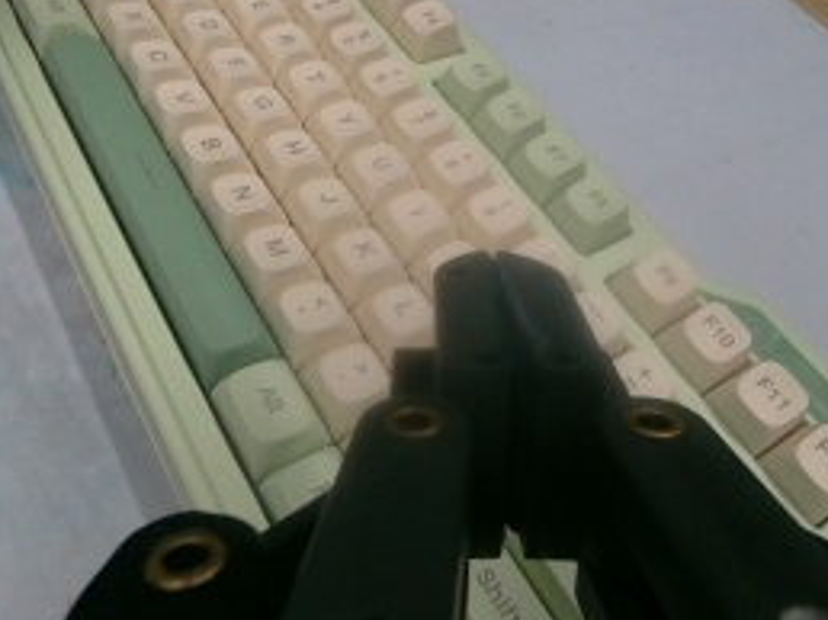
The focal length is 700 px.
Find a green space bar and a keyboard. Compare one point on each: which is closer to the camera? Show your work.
Green space bar: pixel (226, 342), depth ≈ 15.1 cm
Keyboard: pixel (287, 139), depth ≈ 18.8 cm
Comparison: 15.1 < 18.8
Closer: green space bar
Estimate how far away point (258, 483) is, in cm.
14.0
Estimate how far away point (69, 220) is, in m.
0.17
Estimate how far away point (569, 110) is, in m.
0.28
